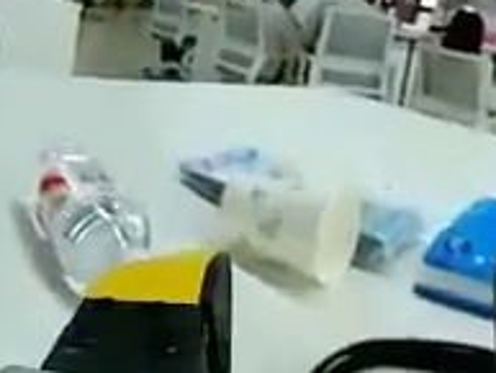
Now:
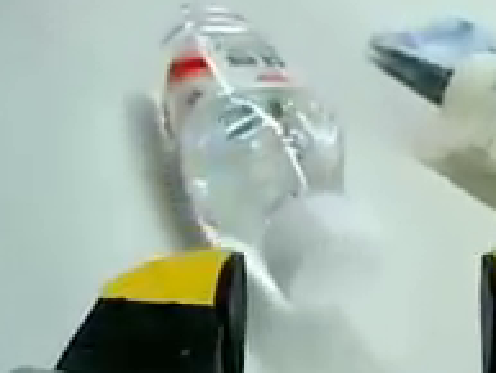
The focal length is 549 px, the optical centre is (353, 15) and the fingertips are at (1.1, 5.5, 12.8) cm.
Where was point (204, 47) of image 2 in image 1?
[64, 170]
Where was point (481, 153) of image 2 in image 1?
[246, 242]
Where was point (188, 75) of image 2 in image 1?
[54, 187]
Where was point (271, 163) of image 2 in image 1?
[105, 239]
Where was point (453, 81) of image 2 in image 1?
[226, 191]
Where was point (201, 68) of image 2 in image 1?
[62, 183]
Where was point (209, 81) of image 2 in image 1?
[68, 191]
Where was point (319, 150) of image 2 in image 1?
[136, 239]
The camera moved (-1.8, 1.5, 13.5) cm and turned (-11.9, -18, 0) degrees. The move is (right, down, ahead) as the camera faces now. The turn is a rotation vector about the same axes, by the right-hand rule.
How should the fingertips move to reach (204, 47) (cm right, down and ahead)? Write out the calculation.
Match in image 1: (64, 170)
Lens distortion: too large to triangulate
Estimated depth ≈ 21.8 cm
Right of the camera ≈ -6.1 cm
Down from the camera ≈ 1.3 cm
Offset = (right, down, depth) - fingertips = (-6.1, 1.3, 21.8) - (1.1, 5.5, 12.8) = (-7.2, -4.2, 9.0) cm
Would the fingertips close on that exact spot? no
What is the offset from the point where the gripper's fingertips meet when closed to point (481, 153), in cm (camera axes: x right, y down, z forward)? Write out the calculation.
Match in image 1: (246, 242)
Lens distortion: too large to triangulate
Estimated depth ≈ 24.9 cm
Right of the camera ≈ 6.1 cm
Down from the camera ≈ 6.5 cm
Offset = (right, down, depth) - fingertips = (6.1, 6.5, 24.9) - (1.1, 5.5, 12.8) = (5.0, 1.0, 12.1) cm
Would the fingertips close on that exact spot? no
